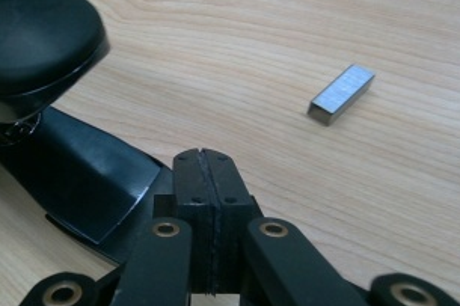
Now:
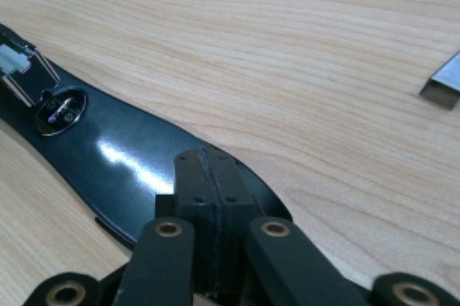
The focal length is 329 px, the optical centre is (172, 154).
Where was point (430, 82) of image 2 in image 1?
[312, 104]
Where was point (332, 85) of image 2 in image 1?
[244, 105]
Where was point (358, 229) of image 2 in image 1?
hidden
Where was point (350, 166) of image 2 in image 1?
[252, 169]
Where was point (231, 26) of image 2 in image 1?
[168, 55]
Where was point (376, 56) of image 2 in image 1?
[278, 83]
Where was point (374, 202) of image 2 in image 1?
[268, 197]
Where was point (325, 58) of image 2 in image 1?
[240, 84]
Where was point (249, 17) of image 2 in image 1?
[183, 48]
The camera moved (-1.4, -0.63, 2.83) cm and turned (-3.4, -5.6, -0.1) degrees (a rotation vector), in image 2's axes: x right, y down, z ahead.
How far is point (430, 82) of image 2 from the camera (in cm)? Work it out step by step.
Same point in image 1: (312, 104)
Lens distortion: small
Corrected for the turn = (312, 104) rotated by (3.4, 5.6, 0.1) degrees = (354, 81)
Parallax in x = 354 - 430 = -76 px
Pixels from centre = 354 - 172 = 182 px
Depth = (focal length * move right - pixels from centre * move ahead) / parallax = (329 * (-1.4) - 182 * 2.83) / (-76) = (-460.6 - 515.06) / (-76) = -975.66 / (-76) = 12.8 cm
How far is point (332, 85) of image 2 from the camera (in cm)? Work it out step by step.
Same point in image 1: (244, 105)
Lens distortion: small
Corrected for the turn = (244, 105) rotated by (3.4, 5.6, 0.1) degrees = (280, 83)
Parallax in x = 280 - 332 = -52 px
Pixels from centre = 280 - 172 = 108 px
Depth = (focal length * move right - pixels from centre * move ahead) / parallax = (329 * (-1.4) - 108 * 2.83) / (-52) = (-460.6 - 305.64) / (-52) = -766.24 / (-52) = 14.7 cm
